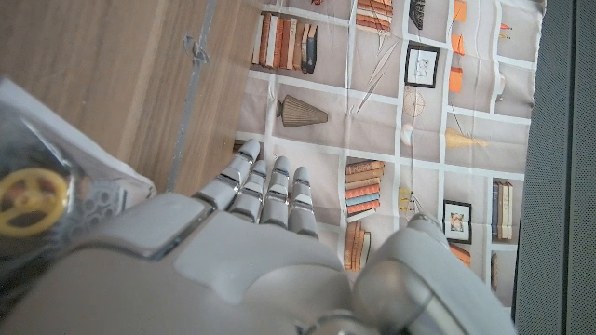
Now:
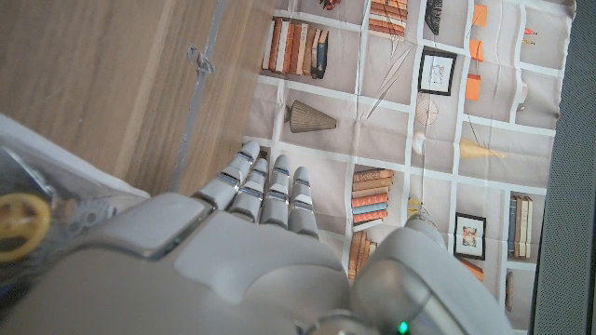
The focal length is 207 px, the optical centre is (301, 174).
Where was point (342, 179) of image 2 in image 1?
[335, 171]
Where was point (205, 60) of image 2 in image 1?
[200, 49]
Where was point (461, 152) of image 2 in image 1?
[447, 141]
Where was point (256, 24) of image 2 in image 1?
[246, 18]
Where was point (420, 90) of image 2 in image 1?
[407, 83]
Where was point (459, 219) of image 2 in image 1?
[447, 205]
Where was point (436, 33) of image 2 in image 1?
[420, 28]
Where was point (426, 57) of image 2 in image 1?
[412, 51]
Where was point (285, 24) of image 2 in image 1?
[274, 19]
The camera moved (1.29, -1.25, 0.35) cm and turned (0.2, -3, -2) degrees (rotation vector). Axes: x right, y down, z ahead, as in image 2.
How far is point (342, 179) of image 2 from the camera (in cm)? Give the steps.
Match in image 1: (335, 171)
Lens distortion: small
Corrected for the turn = (335, 171) rotated by (-0.2, 3, 2) degrees = (346, 173)
Disparity in y = 173 - 179 = -6 px, too small to triangulate
Estimated depth ≈ 54.4 cm
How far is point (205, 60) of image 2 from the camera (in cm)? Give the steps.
Match in image 1: (200, 49)
Lens distortion: small, but non-square pixels can throw off triangulation
Estimated depth ≈ 24.1 cm
